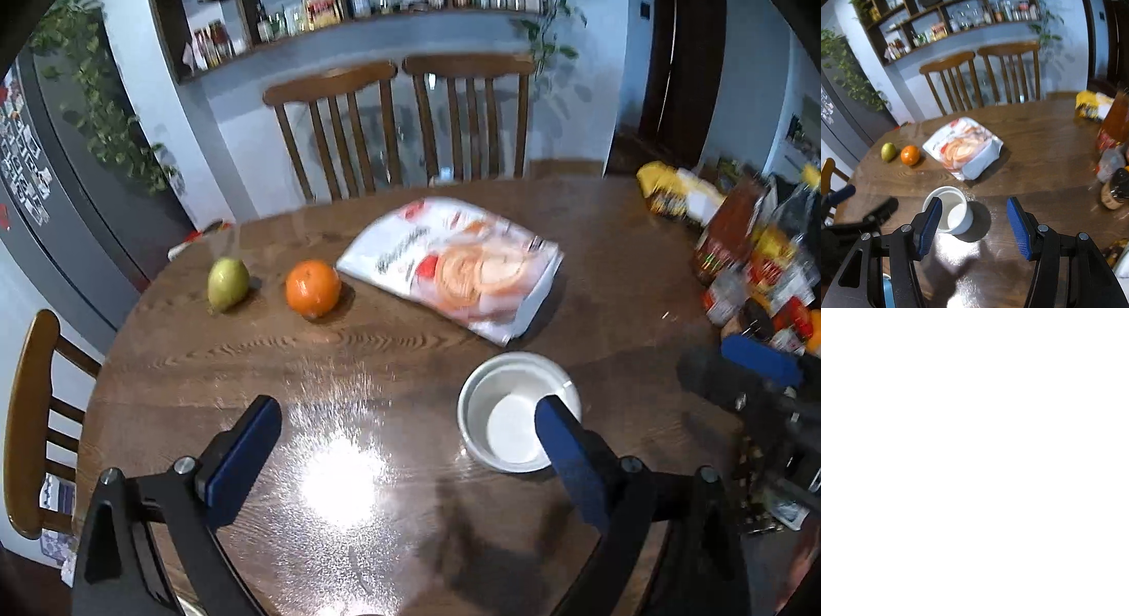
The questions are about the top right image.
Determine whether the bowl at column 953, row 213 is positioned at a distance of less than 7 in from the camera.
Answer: No
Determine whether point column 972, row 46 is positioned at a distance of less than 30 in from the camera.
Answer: No
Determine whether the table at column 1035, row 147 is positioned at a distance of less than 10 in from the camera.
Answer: No
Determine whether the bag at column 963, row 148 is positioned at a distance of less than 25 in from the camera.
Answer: Yes
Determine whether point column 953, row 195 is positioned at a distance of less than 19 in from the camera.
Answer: Yes
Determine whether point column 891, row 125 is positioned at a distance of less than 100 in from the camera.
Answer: Yes
